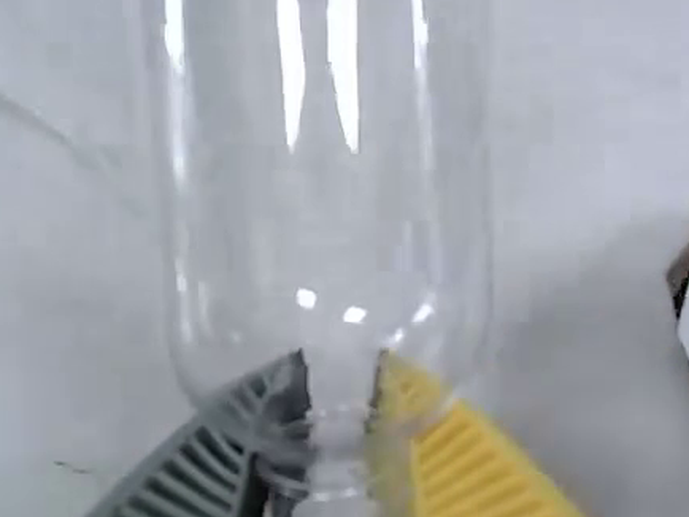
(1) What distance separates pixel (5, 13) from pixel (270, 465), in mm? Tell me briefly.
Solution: Approximately 179 mm.
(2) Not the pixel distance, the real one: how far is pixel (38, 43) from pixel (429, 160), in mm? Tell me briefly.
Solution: 125 mm
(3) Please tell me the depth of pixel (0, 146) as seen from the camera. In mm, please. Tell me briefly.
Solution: Somewhere near 231 mm.
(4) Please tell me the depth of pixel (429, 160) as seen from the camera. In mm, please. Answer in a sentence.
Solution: I'd estimate 176 mm.
